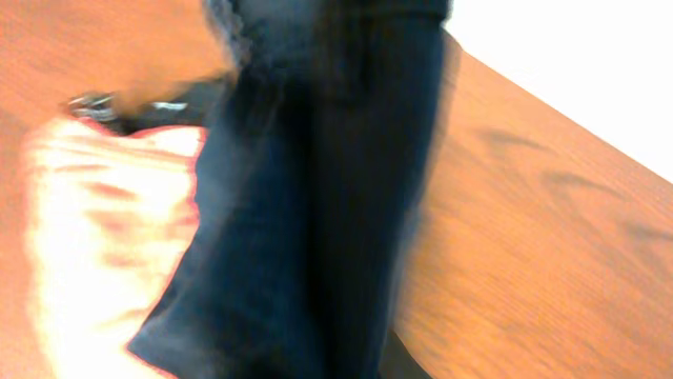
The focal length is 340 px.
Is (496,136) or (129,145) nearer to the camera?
(129,145)

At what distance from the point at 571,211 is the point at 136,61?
48.8cm

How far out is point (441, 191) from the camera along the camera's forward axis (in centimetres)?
35.8

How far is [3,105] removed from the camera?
0.292m

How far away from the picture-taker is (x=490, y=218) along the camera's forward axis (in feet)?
1.180

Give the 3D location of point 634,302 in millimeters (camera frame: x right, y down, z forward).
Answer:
(319, 121, 364)

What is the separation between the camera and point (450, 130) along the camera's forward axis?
38.4 cm

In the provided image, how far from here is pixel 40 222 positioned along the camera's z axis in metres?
0.264

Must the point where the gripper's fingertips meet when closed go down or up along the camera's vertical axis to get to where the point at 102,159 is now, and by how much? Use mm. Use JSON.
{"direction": "up", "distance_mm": 59}

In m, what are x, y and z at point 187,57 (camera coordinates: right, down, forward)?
(-0.153, -0.134, 0.343)

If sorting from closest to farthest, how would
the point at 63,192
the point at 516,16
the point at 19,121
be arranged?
the point at 63,192 < the point at 19,121 < the point at 516,16

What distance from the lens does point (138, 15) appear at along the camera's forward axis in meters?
0.346

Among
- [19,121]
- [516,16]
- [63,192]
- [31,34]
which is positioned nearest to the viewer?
[63,192]

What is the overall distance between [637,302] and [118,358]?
49.5cm

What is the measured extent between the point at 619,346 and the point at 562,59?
1.013 feet

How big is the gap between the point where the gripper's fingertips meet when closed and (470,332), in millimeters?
274

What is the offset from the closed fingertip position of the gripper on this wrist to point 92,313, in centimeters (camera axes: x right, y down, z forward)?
(-18.1, 5.7, 15.3)

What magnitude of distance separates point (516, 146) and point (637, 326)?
0.740 ft

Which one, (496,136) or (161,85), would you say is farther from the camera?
(496,136)

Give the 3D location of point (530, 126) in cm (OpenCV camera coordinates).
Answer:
(23.1, -7.6, 41.0)

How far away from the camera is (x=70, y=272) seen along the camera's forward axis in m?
0.256

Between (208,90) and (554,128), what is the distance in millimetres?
401

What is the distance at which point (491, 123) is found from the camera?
1.307ft

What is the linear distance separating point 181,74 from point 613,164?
0.509 metres

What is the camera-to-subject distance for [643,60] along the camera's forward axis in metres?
0.336

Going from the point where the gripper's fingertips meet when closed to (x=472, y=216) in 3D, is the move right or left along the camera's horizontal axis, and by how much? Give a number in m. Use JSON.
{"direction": "right", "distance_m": 0.140}

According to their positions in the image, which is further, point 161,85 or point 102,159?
point 161,85
